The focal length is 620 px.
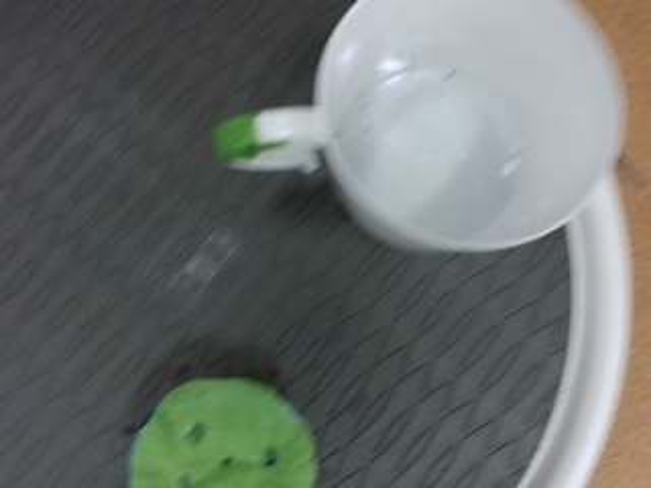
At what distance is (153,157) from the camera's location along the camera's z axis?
0.746 ft

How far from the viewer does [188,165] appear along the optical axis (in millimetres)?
228

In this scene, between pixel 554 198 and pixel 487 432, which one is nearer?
pixel 554 198

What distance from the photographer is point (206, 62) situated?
0.761ft

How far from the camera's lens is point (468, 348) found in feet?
0.74

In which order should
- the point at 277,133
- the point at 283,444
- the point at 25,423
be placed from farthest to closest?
the point at 25,423 → the point at 283,444 → the point at 277,133

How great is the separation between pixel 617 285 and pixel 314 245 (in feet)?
0.35

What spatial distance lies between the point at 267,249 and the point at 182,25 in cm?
8.9

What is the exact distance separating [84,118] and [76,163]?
0.055ft

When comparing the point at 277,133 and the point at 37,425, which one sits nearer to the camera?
the point at 277,133

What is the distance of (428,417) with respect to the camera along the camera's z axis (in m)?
0.22

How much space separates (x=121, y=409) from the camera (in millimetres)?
219

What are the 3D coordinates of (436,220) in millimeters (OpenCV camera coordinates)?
(35, -8, 216)

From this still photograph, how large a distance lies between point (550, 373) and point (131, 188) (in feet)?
0.54

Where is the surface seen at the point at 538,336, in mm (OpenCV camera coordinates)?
(73, 34, 227)

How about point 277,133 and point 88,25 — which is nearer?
point 277,133

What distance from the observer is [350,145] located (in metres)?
0.22

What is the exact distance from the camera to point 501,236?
161 mm

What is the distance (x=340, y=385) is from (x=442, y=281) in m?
0.05

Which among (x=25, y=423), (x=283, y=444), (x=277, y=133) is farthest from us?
(x=25, y=423)

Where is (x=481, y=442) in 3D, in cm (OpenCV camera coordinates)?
(5.2, 7.1, 22.3)

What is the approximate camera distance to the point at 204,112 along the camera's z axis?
230mm

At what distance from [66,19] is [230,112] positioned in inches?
2.71
